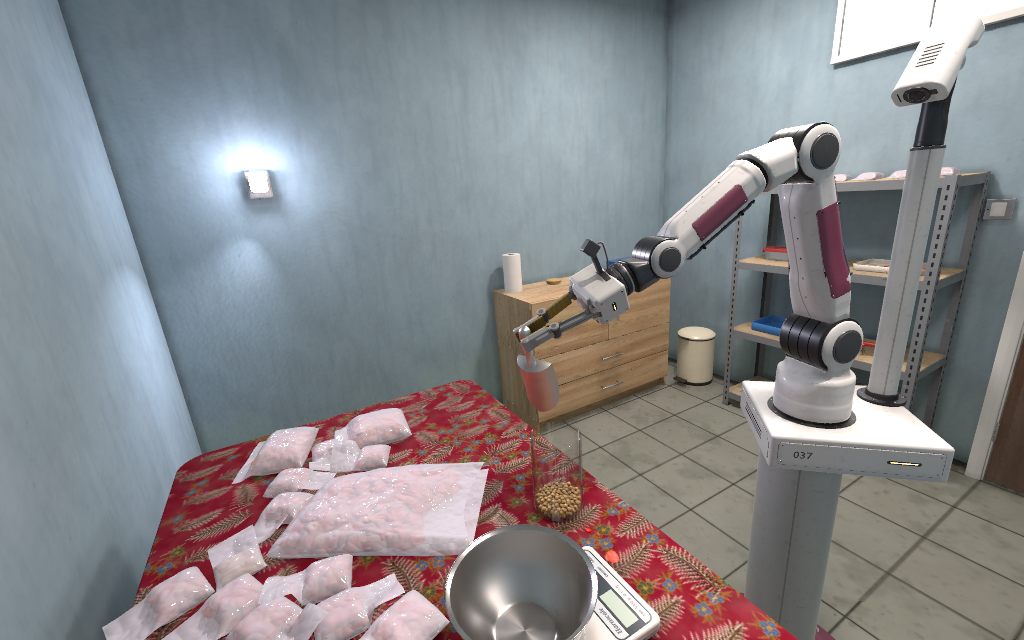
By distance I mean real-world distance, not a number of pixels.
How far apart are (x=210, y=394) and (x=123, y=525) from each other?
103.1 cm

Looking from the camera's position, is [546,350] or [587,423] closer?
[546,350]

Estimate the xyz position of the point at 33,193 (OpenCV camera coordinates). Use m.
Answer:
(-1.226, -0.324, 1.097)

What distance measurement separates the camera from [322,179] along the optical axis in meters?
2.13

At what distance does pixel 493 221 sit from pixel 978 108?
2262mm

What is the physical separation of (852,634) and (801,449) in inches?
38.58

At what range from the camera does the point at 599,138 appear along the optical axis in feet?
9.50

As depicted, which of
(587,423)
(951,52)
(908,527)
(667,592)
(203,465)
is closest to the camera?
(667,592)

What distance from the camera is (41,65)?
4.325 feet

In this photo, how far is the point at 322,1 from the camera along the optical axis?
197.9 centimetres

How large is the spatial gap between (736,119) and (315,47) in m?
2.44

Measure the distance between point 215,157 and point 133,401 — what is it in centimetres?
110.6

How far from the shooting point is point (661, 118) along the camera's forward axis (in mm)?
3127

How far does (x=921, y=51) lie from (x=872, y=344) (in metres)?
1.71

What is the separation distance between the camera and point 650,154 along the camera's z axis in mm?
3148

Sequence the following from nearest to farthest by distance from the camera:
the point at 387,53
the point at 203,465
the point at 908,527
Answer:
the point at 203,465 < the point at 908,527 < the point at 387,53

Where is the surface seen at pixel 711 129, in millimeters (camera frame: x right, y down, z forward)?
(1331, -1271, 2858)

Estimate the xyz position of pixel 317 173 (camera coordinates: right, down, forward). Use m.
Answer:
(-0.961, -0.724, 2.116)

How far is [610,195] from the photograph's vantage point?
3046 millimetres

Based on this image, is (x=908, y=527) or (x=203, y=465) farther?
(x=908, y=527)

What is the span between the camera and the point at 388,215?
2.33 metres

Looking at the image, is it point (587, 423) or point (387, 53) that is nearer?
point (387, 53)

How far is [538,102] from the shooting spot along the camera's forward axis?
2620 mm
